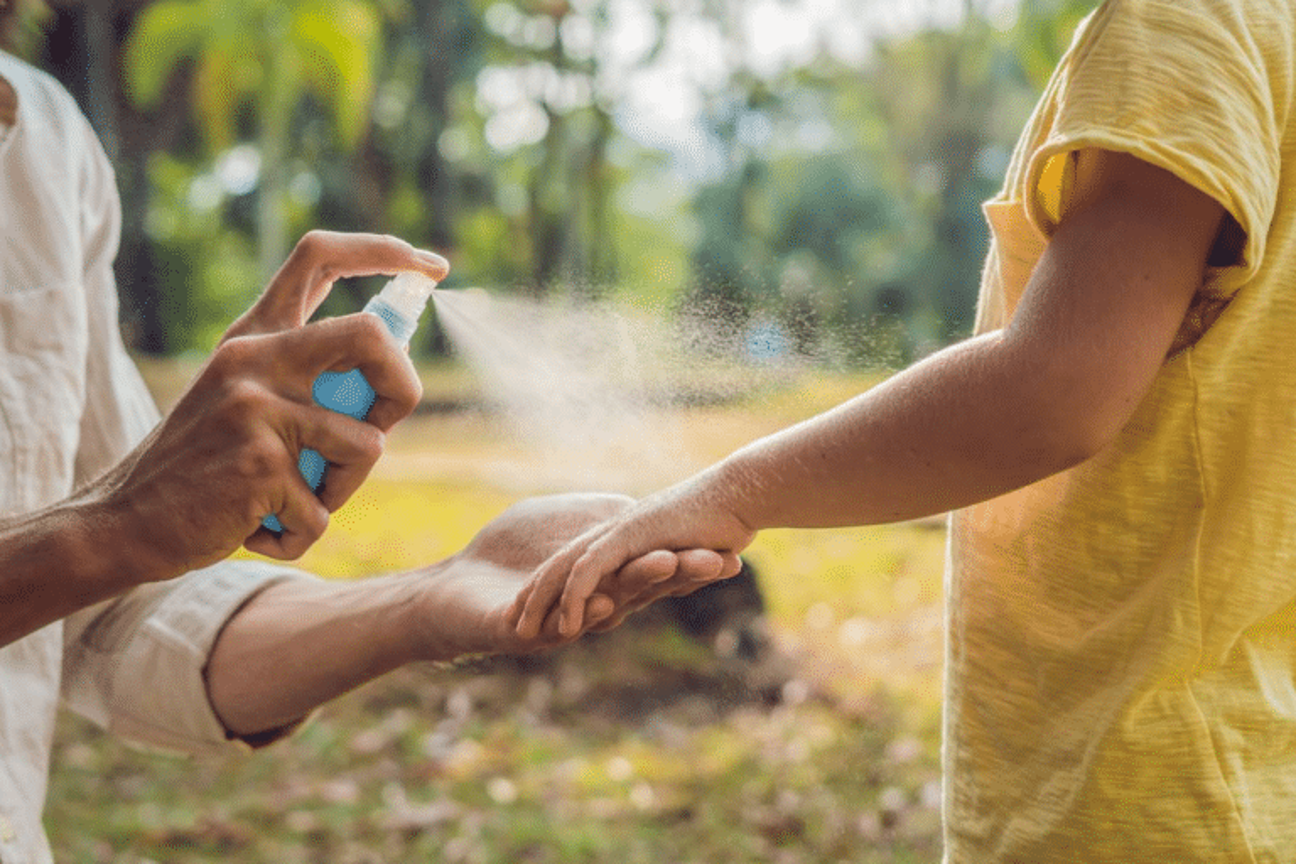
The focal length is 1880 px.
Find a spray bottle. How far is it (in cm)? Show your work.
Pixel: (353, 382)
Edges: (269, 527), (417, 274)
Size in the image = sqrt((417 - 269)^2 + (527 - 274)^2) = 293 px
Real size: about 12.5 cm
Distance from the camera = focal length * real size / size in the image = 1880 * 12.5 / 293 = 80.2 cm
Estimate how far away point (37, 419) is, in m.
0.912
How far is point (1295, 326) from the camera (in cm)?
76.1
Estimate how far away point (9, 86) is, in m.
0.928
